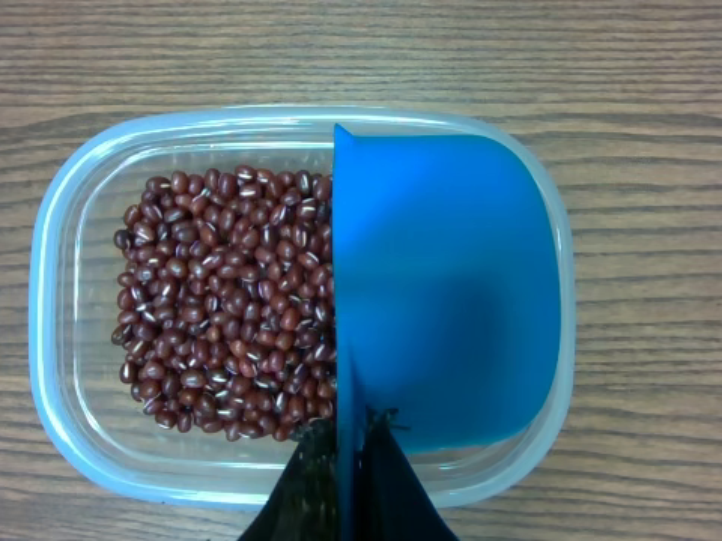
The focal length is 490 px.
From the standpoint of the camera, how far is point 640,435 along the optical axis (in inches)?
8.30

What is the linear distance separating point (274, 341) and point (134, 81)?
5.64 inches

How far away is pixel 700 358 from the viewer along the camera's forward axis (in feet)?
0.691

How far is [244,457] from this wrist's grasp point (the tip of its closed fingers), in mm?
87

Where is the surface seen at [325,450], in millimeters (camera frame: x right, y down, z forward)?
(-6, 29, 78)

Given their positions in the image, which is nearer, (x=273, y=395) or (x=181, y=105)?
(x=273, y=395)

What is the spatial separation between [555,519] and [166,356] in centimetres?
17.6

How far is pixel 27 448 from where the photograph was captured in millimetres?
217

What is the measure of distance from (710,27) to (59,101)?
0.961 feet

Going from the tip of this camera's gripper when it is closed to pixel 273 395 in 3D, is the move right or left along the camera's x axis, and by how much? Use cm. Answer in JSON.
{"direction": "left", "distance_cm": 2.9}

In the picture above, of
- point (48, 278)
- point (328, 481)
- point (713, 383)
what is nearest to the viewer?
point (328, 481)

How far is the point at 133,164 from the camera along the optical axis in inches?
6.07

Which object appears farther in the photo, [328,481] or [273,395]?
[273,395]

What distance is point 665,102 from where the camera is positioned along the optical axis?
21.3 centimetres

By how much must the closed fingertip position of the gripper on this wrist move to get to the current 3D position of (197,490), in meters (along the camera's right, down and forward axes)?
(-0.048, 0.030, 0.048)

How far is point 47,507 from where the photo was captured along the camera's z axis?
217 millimetres

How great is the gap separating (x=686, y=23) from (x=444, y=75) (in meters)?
0.110

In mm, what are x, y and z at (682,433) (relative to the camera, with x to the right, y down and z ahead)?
(140, 71, 210)

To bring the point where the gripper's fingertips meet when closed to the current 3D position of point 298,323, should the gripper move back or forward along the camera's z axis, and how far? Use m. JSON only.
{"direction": "forward", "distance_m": 0.067}

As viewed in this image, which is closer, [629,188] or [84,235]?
[84,235]

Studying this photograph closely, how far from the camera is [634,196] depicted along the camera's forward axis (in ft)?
0.696

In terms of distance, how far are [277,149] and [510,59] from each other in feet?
0.397

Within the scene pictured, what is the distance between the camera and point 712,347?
21.1 centimetres

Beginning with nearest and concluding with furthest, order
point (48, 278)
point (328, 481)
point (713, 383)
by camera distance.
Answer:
point (328, 481)
point (48, 278)
point (713, 383)

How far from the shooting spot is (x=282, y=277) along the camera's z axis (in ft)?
0.538

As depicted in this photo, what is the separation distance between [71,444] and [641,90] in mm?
256

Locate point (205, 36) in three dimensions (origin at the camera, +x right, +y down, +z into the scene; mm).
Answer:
(-70, -105, 218)
